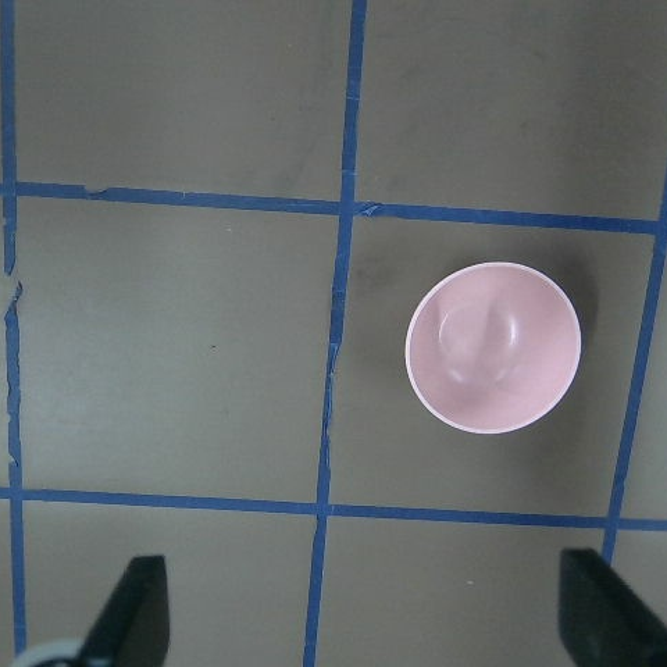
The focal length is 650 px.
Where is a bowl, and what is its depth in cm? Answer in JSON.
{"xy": [492, 350], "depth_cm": 48.7}
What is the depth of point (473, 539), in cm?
52.6
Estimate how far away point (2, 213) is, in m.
0.465
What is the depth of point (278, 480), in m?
0.512
